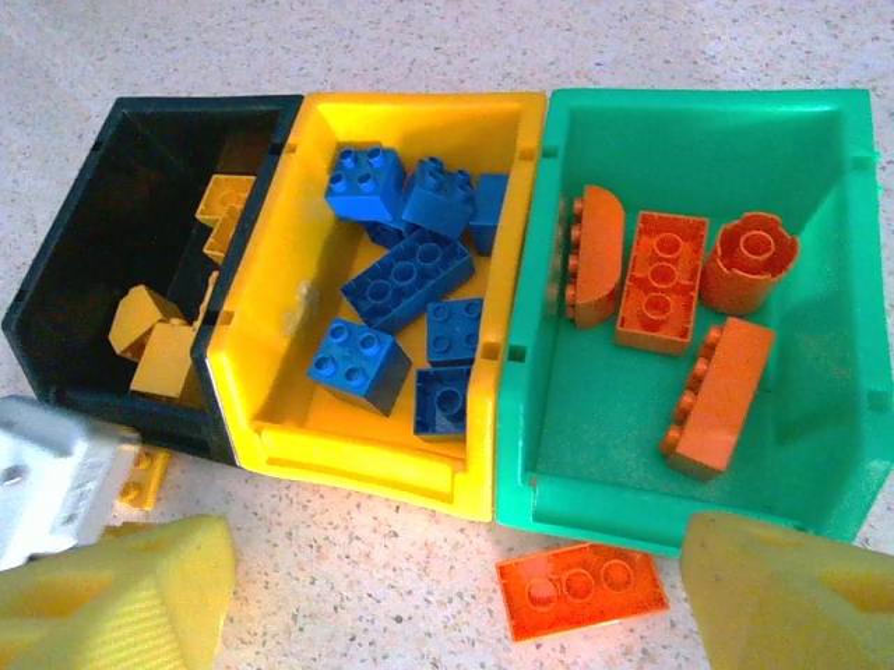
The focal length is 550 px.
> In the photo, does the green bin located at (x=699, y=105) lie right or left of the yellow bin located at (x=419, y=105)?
right
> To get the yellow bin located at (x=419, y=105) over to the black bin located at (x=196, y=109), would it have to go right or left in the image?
left
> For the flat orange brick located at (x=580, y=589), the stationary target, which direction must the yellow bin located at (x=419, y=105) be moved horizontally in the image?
right
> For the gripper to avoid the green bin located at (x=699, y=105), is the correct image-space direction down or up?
down
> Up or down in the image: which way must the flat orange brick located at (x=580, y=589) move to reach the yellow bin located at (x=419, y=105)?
up
